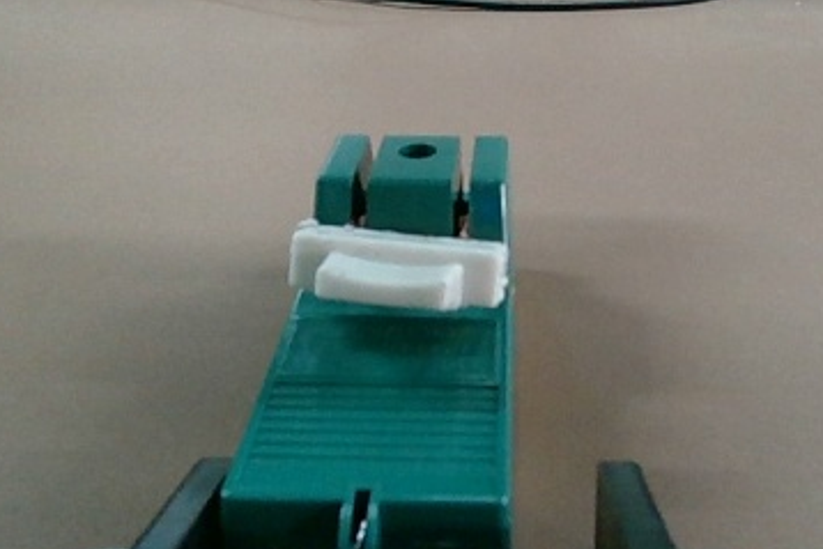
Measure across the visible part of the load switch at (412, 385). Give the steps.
Real size ≈ 4.3 cm
Endpoints: (263, 385), (513, 385)
Apparent size = 513 - 263 = 250 px
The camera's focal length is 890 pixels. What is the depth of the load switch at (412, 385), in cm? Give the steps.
Distance = focal length × real size / apparent size = 890 × 4.3 / 250 = 15.3 cm
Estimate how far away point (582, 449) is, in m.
0.180
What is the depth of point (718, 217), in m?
0.278
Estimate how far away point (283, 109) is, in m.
0.369
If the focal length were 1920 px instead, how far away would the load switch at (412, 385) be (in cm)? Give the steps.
Distance = focal length × real size / apparent size = 1920 × 4.3 / 250 = 33.0 cm
